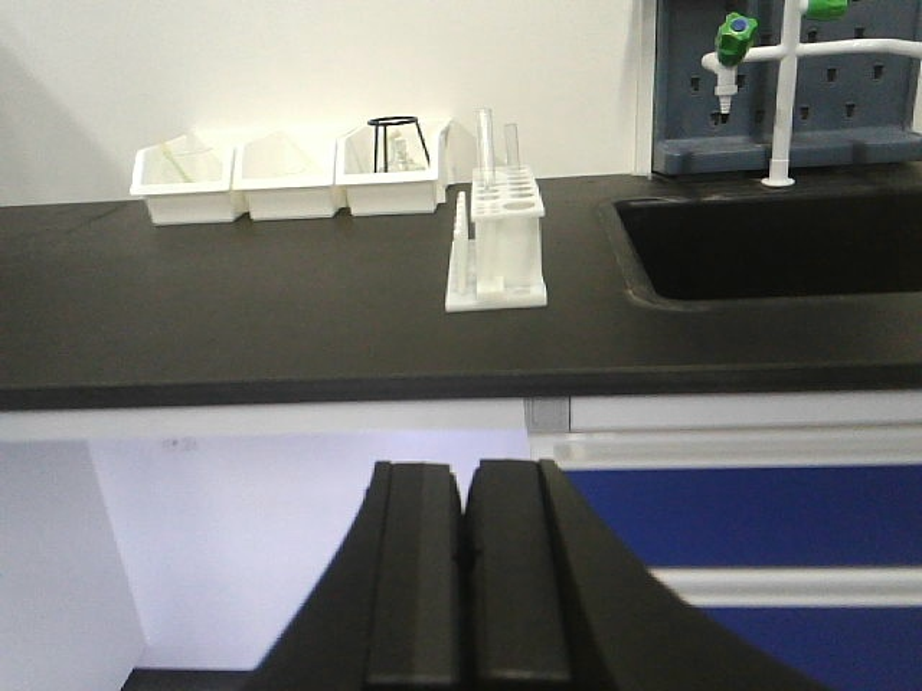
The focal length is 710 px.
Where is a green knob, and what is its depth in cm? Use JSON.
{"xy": [735, 39], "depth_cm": 82.4}
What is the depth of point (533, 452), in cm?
61.0
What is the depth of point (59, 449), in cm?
103.8
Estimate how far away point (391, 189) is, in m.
1.061
